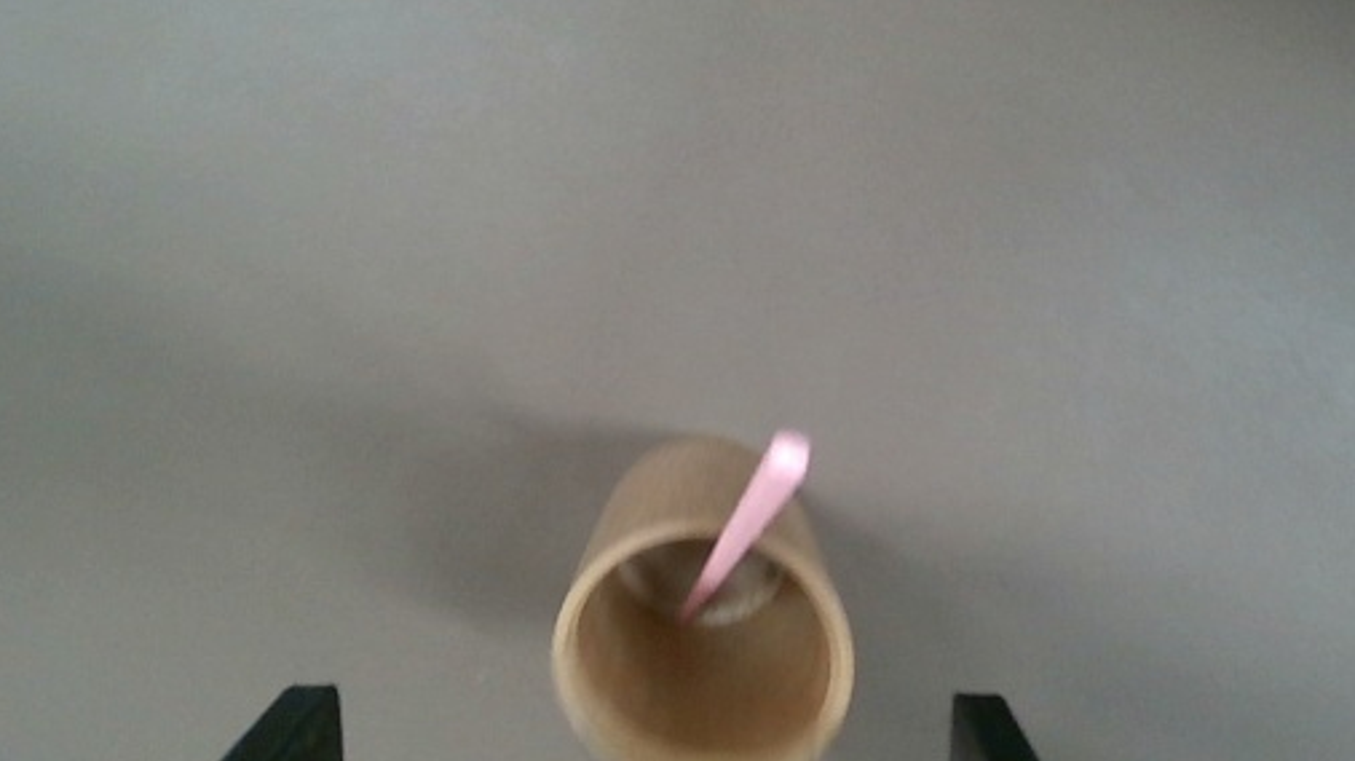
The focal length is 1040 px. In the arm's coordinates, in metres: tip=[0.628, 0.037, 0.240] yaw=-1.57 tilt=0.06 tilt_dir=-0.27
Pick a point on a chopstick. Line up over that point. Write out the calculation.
Chopstick: at (748, 523)
Going straight down, the gripper lands at: (674, 528)
Gap right in the image ≈ 0.019 m
Gap up in the image ≈ 0.012 m
Image right, in the arm's axes = (cos(yaw), sin(yaw)) = (cos(-1.57), sin(-1.57)) = (0.001, -1.000)
Image up, in the arm's axes = (-sin(yaw), cos(yaw)) = (1.000, 0.001)
Move = gap right · image right + gap up · image up = 0.019 · (0.001, -1.000) + 0.012 · (1.000, 0.001) = (0.012, -0.019) m
Target = tip + move = (0.628, 0.037) + (0.012, -0.019) = (0.640, 0.018) m
Distance to move = √(0.012² + (-0.019)²) = 0.022 m
Lined up before the move (within 0.02 m)? 0.022 ≥ 0.02, so no
